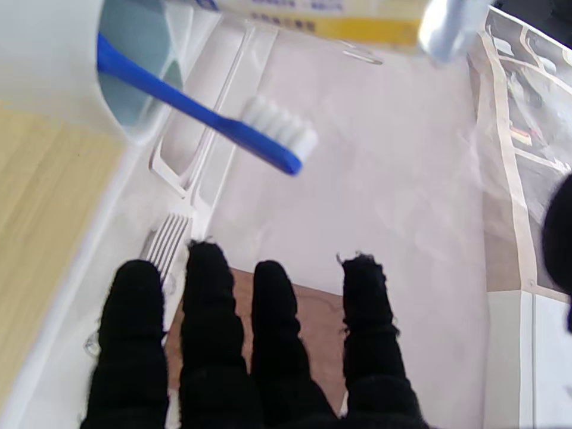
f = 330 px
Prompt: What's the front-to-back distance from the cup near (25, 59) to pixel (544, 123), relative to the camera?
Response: 26.3 in

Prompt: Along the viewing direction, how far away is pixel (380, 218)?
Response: 23.6 in

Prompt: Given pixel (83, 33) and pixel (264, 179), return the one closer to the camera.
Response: pixel (83, 33)

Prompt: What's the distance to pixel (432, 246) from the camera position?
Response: 23.7 in

